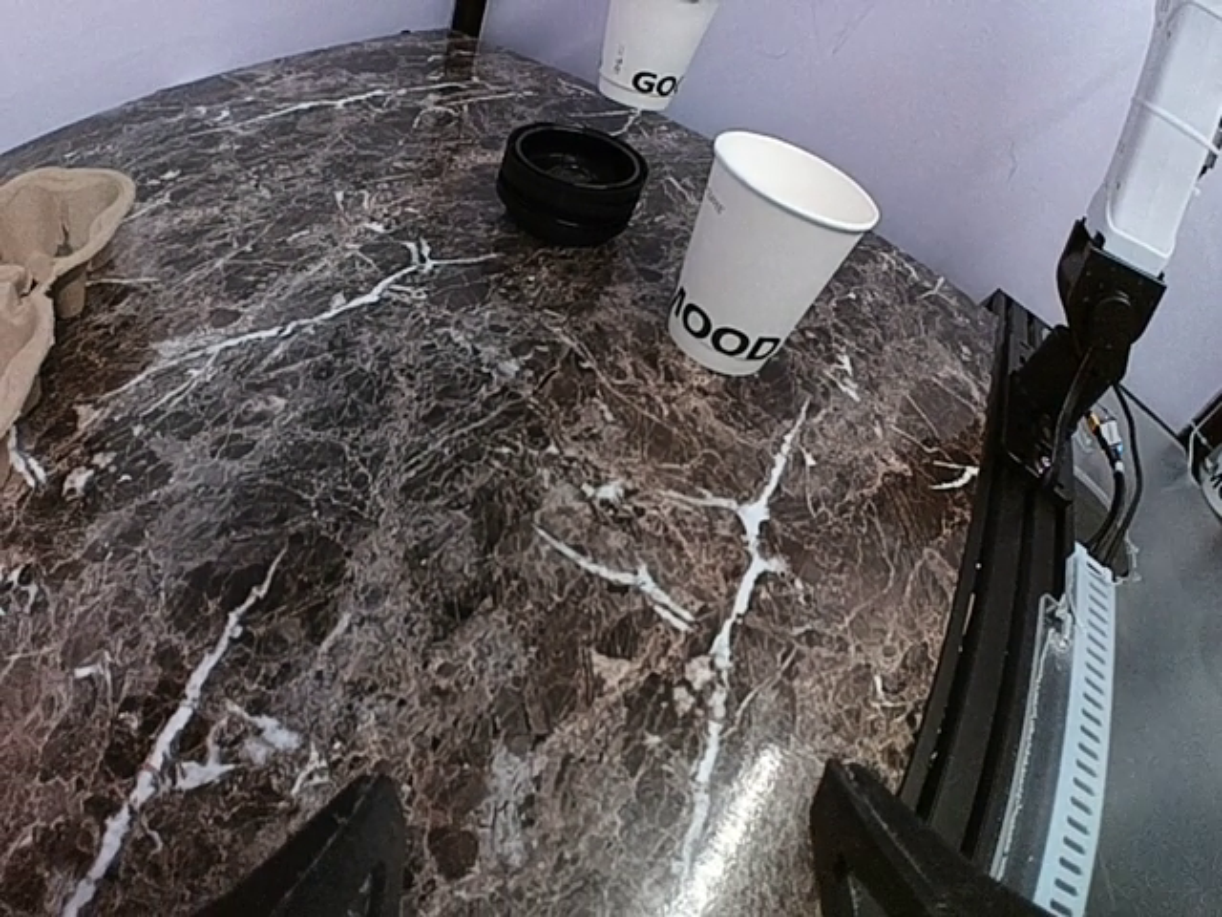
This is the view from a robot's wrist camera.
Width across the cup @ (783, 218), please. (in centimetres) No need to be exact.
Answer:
7 cm
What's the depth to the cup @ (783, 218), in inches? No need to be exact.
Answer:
10 in
